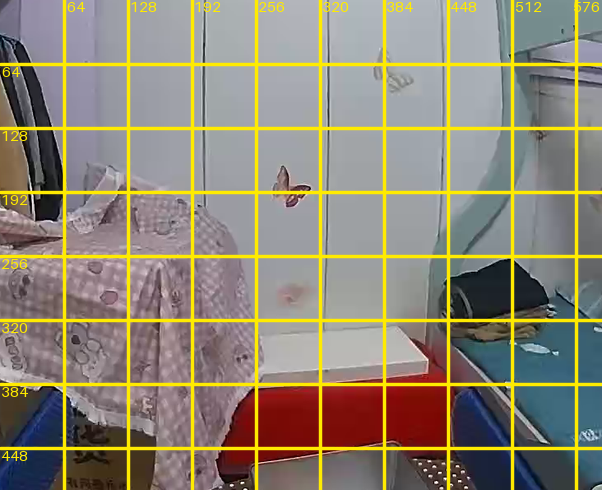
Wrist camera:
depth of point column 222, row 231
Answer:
143 centimetres
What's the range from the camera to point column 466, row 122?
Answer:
167 centimetres
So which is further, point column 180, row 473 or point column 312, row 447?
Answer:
Point column 312, row 447
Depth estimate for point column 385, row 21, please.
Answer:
158 centimetres
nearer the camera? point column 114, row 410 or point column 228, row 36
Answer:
Point column 114, row 410
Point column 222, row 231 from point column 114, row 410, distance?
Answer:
68 centimetres
